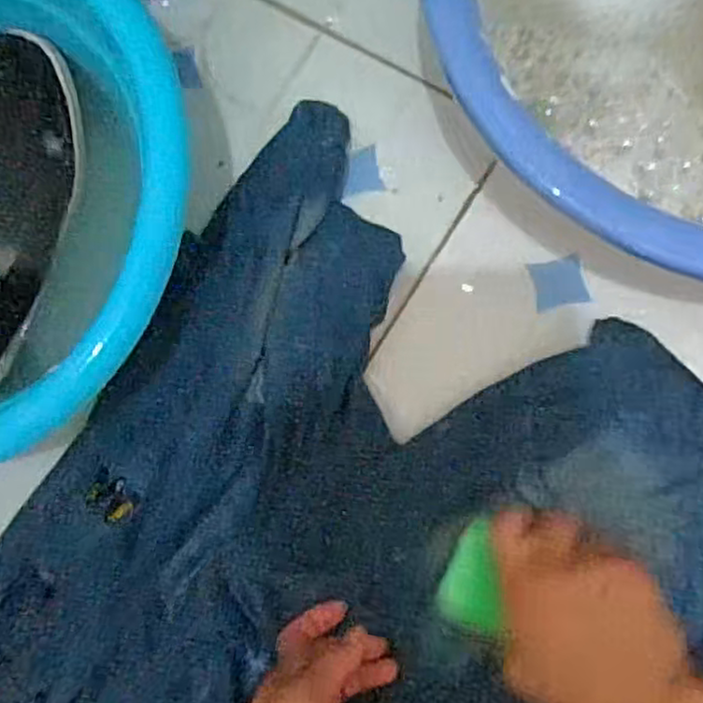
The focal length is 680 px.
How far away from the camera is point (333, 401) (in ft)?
1.460

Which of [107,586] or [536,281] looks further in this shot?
[536,281]

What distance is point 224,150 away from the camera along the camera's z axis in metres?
0.467

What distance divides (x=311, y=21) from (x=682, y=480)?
1.240 feet

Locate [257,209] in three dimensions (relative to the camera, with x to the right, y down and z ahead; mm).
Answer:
(-61, -91, 432)

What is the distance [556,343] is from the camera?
1.499 feet

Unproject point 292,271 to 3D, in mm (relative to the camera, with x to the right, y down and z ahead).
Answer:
(-39, -51, 432)

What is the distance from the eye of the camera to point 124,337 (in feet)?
1.142

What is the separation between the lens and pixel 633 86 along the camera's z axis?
1.357 feet

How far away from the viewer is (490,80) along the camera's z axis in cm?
35.0

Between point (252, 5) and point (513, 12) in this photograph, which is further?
point (252, 5)

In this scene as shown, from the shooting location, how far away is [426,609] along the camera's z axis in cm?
43.2

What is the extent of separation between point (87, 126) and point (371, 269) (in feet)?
0.683

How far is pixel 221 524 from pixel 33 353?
16.6cm

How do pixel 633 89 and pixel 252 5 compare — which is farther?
pixel 252 5

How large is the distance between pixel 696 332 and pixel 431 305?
0.515 ft

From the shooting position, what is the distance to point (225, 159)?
467 millimetres

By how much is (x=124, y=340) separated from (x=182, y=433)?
97mm

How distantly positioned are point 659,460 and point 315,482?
0.671ft

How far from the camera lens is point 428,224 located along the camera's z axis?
46.3cm

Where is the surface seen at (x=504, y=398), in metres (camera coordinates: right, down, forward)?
(0.093, 0.029, 0.454)
